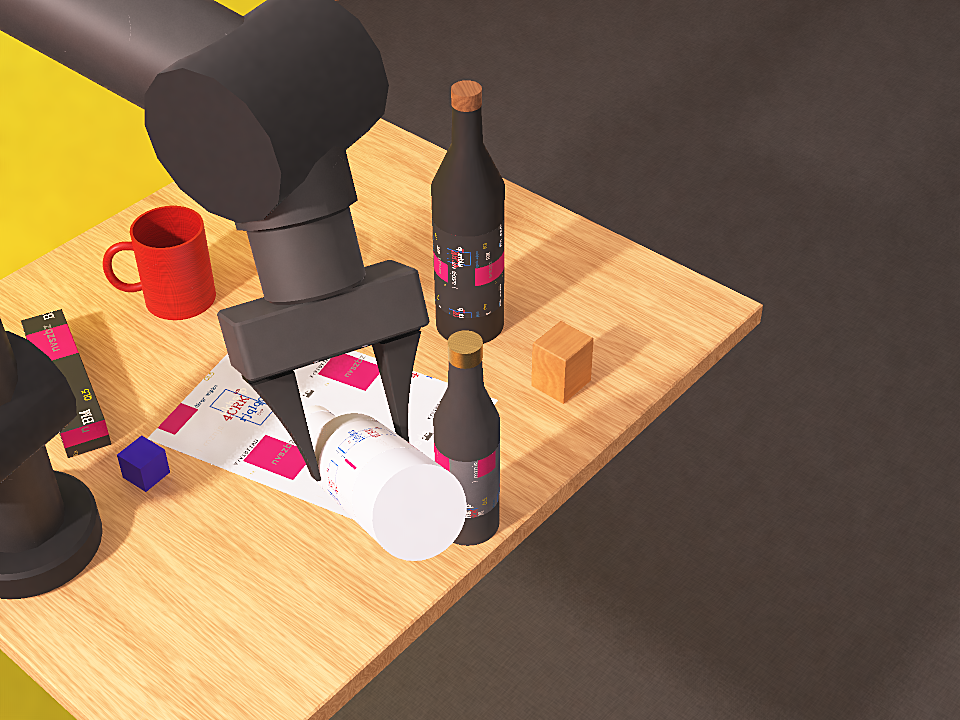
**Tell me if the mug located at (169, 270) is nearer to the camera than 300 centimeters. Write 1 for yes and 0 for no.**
1

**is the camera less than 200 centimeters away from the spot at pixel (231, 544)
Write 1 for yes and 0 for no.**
1

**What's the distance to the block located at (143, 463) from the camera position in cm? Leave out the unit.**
134

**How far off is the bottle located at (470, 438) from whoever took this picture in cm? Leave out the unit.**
121

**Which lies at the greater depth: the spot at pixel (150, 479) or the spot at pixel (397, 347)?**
spot at pixel (150, 479)

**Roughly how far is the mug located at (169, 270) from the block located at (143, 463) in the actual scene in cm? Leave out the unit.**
25

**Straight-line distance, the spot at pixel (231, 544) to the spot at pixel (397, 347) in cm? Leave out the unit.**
47

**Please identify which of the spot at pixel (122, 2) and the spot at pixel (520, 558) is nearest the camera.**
spot at pixel (122, 2)

